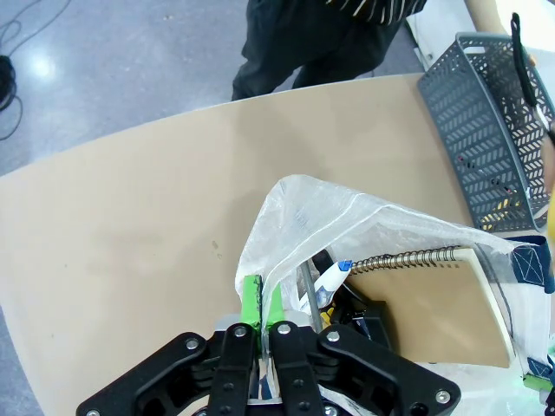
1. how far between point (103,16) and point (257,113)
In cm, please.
160.3 centimetres
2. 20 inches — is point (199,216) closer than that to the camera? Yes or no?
Yes
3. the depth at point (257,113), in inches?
15.5 inches
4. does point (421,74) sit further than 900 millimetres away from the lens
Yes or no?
No
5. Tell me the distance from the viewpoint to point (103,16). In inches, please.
51.0 inches
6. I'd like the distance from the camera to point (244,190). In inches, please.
14.8 inches
